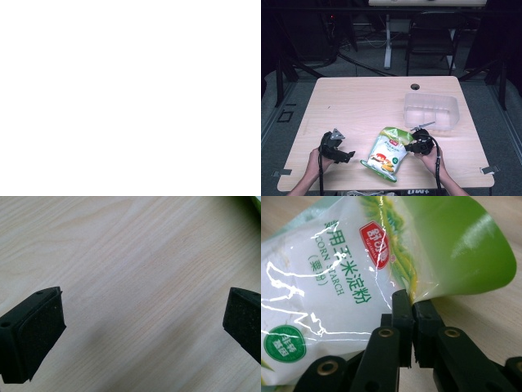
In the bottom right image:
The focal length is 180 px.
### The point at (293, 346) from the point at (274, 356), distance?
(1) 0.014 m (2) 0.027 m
1

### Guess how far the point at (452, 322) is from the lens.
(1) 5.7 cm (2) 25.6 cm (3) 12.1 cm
3

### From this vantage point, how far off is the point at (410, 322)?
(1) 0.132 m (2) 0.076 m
2

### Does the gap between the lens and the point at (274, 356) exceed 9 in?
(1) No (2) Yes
1

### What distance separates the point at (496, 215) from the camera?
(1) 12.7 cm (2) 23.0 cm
1

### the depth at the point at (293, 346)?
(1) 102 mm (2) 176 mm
1

